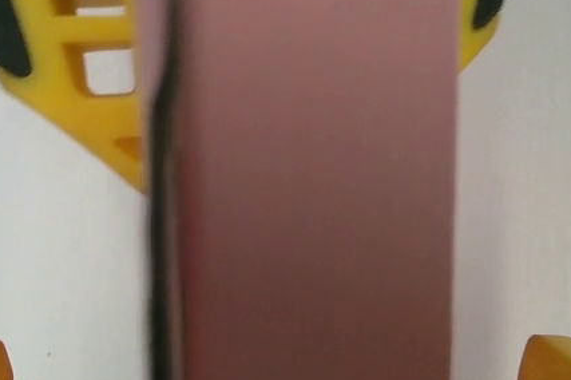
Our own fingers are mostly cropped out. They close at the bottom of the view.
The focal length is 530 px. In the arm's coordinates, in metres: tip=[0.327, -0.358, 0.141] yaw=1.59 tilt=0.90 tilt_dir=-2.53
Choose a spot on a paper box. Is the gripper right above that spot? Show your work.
Paper box: pixel (316, 186)
Going straight down, the gripper lands at: (453, 334)
Offset right in the picture: about 0.029 m, ignoring height (the point only appears left of the landing spot because of the viewpoint)
Offset up in the picture: about 0.023 m
Picture right, in the arm's axes = (cos(yaw), sin(yaw)) = (cos(1.59), sin(1.59)) = (-0.019, 1.000)
Picture up, in the arm's axes = (-sin(yaw), cos(yaw)) = (-1.000, -0.019)
Move = offset right * picture right + offset up * picture up = 0.029 * (-0.019, 1.000) + 0.023 * (-1.000, -0.019) = (-0.024, 0.029) m
Goal = tip + move = (0.327, -0.358) + (-0.024, 0.029) = (0.303, -0.329) m
Distance to move = sqrt((-0.024)^2 + 0.029^2) = 0.038 m
Lined up (within 0.02 m)? 0.038 >= 0.02, so no
